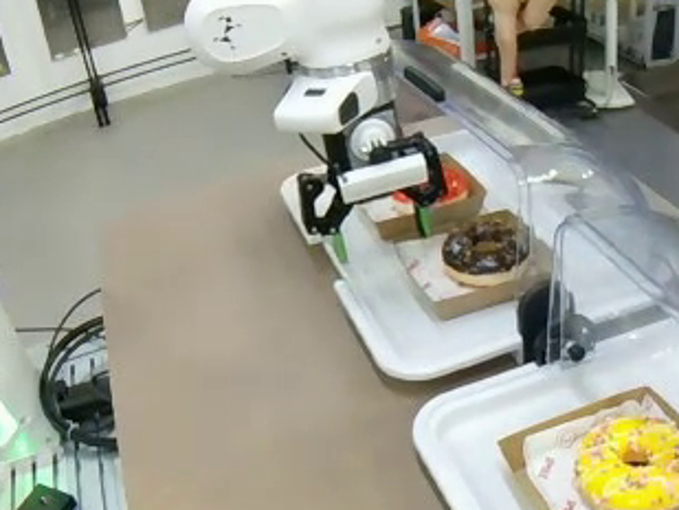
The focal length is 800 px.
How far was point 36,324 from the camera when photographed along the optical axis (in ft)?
8.579

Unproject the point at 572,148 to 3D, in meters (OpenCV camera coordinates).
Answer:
(0.197, -0.095, 0.661)

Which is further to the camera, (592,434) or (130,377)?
(130,377)

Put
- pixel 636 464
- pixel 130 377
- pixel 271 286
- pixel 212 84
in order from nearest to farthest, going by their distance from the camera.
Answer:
1. pixel 636 464
2. pixel 130 377
3. pixel 271 286
4. pixel 212 84

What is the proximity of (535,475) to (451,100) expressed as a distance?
370 millimetres

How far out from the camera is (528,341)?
677 mm

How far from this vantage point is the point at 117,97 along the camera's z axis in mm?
4527

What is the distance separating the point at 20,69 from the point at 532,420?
14.160ft

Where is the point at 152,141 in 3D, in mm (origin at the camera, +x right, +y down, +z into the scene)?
(-918, -567, 3833)

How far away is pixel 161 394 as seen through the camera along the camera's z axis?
761 millimetres

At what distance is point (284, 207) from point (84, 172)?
9.512 feet

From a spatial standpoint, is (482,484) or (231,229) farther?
(231,229)

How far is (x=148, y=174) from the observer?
3.496 m

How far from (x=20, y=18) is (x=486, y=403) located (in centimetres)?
423.3

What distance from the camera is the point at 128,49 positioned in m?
4.411

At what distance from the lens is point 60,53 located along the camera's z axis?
4298 millimetres

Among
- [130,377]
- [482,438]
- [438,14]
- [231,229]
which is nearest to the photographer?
[482,438]

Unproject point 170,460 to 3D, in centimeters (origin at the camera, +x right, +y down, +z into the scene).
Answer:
(-15.3, 17.7, 67.9)

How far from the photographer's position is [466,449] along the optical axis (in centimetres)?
61.4

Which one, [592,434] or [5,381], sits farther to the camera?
[5,381]

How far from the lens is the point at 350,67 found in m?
0.695

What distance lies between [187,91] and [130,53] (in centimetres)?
43.9

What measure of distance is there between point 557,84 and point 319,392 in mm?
3201
